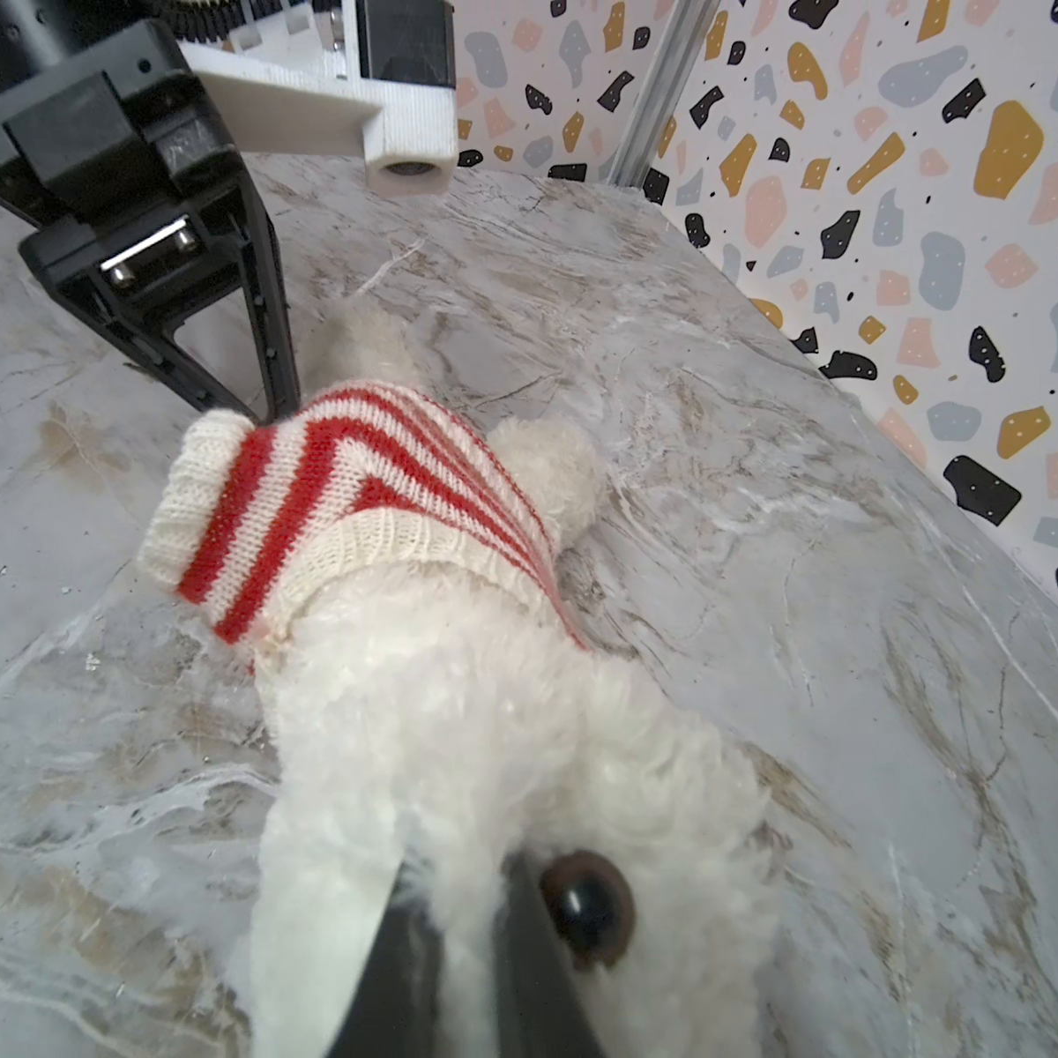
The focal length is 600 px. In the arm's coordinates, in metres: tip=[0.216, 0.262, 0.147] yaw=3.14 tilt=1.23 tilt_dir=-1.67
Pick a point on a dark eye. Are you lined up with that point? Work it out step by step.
Dark eye: pixel (588, 906)
Spot straight below the gripper: (456, 861)
Error right in the picture ≈ 0.018 m
Error up in the picture ≈ -0.007 m
Picture right, in the arm's axes = (cos(yaw), sin(yaw)) = (cos(3.14), sin(3.14)) = (-1.000, 0.002)
Picture up, in the arm's axes = (-sin(yaw), cos(yaw)) = (-0.002, -1.000)
Move = error right * picture right + error up * picture up = 0.018 * (-1.000, 0.002) + (-0.007) * (-0.002, -1.000) = (-0.018, 0.007) m
Goal = tip + move = (0.216, 0.262) + (-0.018, 0.007) = (0.198, 0.269) m
Distance to move = sqrt((-0.018)^2 + 0.007^2) = 0.019 m
Lined up (within 0.02 m)? 0.019 < 0.02, so yes
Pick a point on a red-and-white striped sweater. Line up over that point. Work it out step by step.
Red-and-white striped sweater: pixel (363, 495)
Spot straight below the gripper: (456, 861)
Error right in the picture ≈ -0.021 m
Error up in the picture ≈ 0.090 m
Picture right, in the arm's axes = (cos(yaw), sin(yaw)) = (cos(3.14), sin(3.14)) = (-1.000, 0.002)
Picture up, in the arm's axes = (-sin(yaw), cos(yaw)) = (-0.002, -1.000)
Move = error right * picture right + error up * picture up = -0.021 * (-1.000, 0.002) + 0.090 * (-0.002, -1.000) = (0.021, -0.090) m
Goal = tip + move = (0.216, 0.262) + (0.021, -0.090) = (0.237, 0.172) m
Distance to move = sqrt(0.021^2 + (-0.090)^2) = 0.092 m
Lined up before the move (within 0.02 m)? 0.092 >= 0.02, so no
